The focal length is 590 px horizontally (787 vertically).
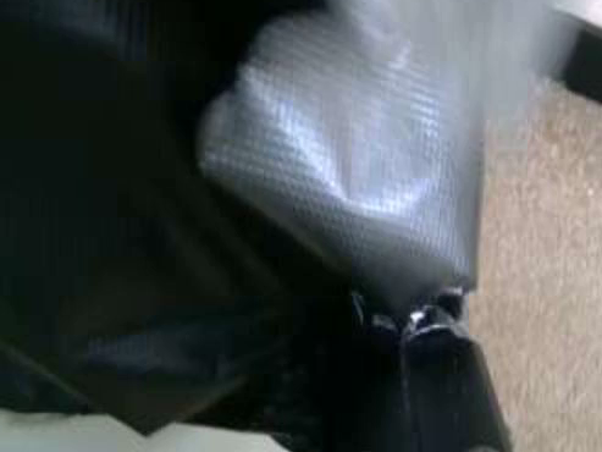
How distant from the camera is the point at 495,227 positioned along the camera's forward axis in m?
0.442

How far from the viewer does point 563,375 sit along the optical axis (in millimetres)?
387

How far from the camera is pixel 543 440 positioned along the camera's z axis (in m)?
0.364

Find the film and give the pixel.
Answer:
(338,147)

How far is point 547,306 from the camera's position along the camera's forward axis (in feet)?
1.353

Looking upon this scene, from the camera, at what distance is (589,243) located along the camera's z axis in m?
0.444

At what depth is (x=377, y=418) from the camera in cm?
10.4

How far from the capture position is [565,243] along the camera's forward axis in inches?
17.37
